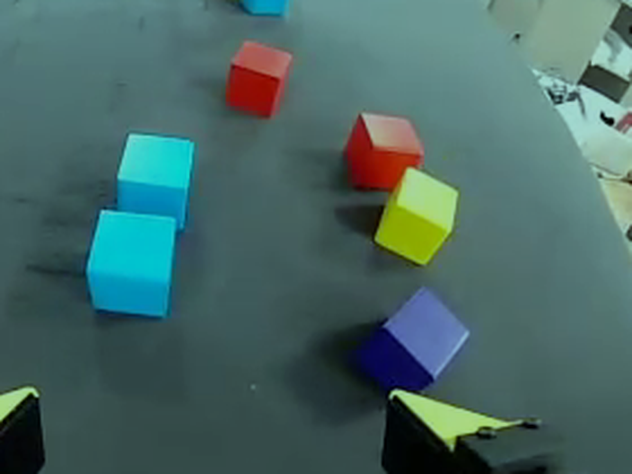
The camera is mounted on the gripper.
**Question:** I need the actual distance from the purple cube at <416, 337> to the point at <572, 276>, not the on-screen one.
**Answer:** 163 millimetres

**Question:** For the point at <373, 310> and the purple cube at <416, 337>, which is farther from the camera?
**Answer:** the point at <373, 310>

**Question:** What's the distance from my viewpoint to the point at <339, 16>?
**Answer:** 397 millimetres

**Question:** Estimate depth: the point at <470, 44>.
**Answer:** 447 millimetres

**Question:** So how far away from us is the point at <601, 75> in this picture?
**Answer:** 1918 millimetres

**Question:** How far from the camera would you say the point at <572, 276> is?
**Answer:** 277 millimetres

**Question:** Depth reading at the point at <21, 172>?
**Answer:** 204 millimetres

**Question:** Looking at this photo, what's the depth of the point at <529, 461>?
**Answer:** 68 millimetres

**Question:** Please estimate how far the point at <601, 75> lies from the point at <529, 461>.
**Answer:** 2446 millimetres

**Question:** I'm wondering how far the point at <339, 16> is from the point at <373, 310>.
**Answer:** 292 millimetres

